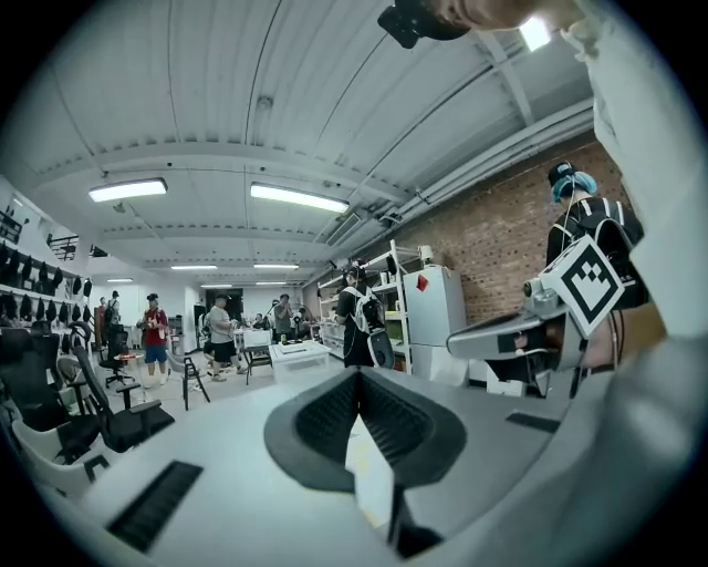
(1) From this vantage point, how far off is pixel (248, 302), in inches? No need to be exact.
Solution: roughly 190 in
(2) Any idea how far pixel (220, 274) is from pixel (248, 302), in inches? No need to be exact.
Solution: roughly 51 in
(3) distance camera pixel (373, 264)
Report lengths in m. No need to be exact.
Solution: roughly 2.49 m
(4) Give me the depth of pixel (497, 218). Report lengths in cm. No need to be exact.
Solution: roughly 150 cm
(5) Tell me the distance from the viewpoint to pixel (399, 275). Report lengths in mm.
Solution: roughly 2029 mm
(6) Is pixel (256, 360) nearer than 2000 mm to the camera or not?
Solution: no
